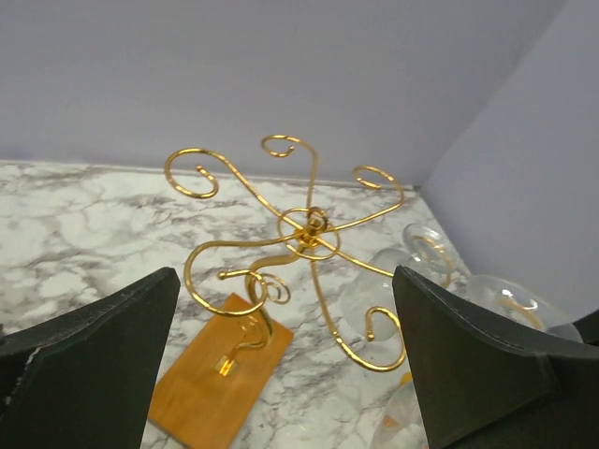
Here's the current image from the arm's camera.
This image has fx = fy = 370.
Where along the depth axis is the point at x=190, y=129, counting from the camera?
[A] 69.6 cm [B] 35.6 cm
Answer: [A]
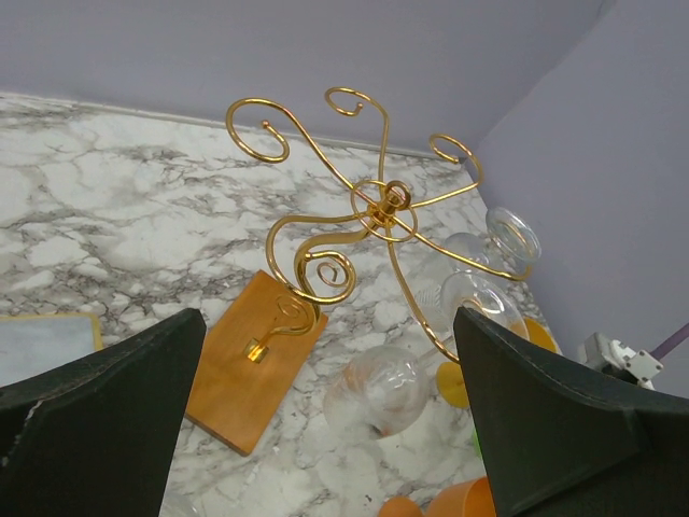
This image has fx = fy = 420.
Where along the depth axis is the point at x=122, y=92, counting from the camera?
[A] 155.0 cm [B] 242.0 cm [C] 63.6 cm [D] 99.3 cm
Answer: [C]
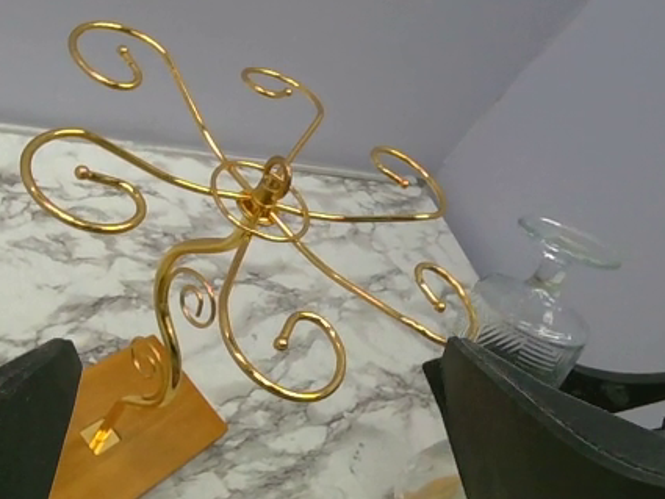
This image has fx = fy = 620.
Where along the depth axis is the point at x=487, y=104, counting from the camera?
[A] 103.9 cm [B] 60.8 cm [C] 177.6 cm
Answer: [A]
